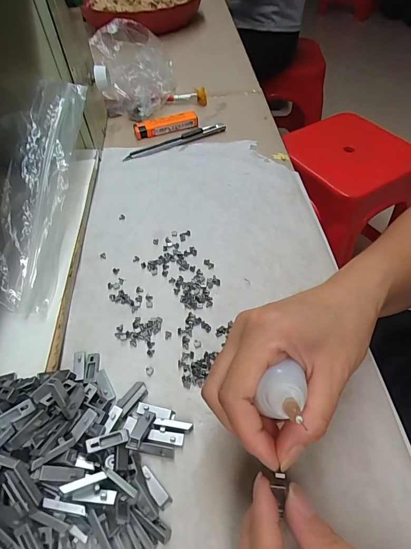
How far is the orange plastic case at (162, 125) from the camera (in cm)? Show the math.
Edge pixels: (134, 132), (197, 117)
Actual size: about 8.2 cm
Size in the image = sqrt((197 - 134)^2 + (132 - 117)^2) = 65 px
Focal length: about 350 px
Distance = focal length * actual size / size in the image = 350 * 8.2 / 65 = 44.2 cm
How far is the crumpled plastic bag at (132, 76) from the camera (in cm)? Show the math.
Edge pixels: (118, 18), (146, 118)
Actual size: about 13.9 cm
Size in the image = sqrt((146 - 118)^2 + (118 - 18)^2) = 104 px
Distance = focal length * actual size / size in the image = 350 * 13.9 / 104 = 46.8 cm
